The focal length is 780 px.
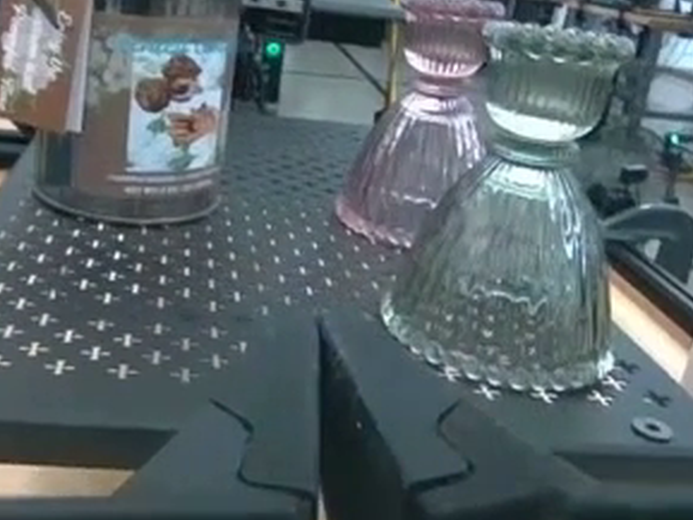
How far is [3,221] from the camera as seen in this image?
266 millimetres

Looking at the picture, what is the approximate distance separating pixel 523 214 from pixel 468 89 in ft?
0.328

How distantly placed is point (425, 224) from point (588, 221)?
0.046 m

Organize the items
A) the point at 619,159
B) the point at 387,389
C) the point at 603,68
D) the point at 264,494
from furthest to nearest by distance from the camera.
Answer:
the point at 619,159 > the point at 603,68 > the point at 387,389 > the point at 264,494

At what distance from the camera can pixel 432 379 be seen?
8.2 centimetres

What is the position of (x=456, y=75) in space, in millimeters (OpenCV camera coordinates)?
(41, -71, 301)

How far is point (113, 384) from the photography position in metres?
0.190

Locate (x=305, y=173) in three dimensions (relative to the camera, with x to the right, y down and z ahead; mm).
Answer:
(-21, -42, 379)

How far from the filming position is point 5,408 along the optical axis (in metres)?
0.172

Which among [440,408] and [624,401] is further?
[624,401]

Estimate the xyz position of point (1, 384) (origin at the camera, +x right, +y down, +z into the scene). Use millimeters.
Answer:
(-83, 30, 180)

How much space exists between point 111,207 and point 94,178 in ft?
0.041

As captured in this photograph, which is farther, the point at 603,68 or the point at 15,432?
the point at 603,68

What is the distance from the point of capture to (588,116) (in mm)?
214

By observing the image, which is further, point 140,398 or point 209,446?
point 140,398

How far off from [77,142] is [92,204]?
0.079 feet

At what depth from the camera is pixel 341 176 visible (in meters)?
0.384

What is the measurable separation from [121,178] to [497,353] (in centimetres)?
14.3

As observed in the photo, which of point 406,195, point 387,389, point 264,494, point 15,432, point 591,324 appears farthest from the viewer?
point 406,195

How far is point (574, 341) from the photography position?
0.225 metres

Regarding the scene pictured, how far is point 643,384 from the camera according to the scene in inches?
9.17

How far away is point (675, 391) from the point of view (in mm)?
233

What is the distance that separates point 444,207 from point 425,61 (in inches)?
3.44
